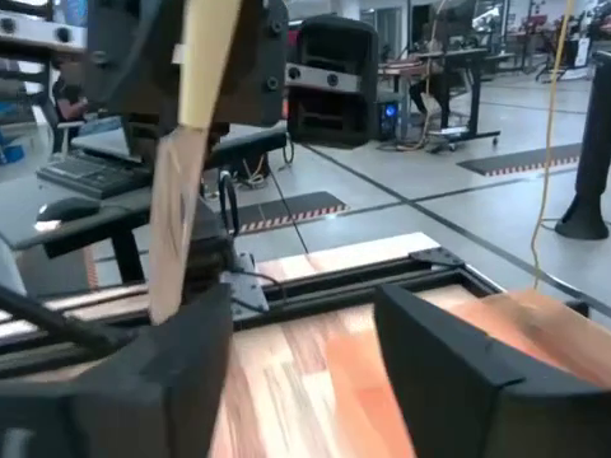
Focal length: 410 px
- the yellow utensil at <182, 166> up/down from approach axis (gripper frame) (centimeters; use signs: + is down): -2.5
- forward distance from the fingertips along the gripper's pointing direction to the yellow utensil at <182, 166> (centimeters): 5.4
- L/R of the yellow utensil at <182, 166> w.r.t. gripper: left
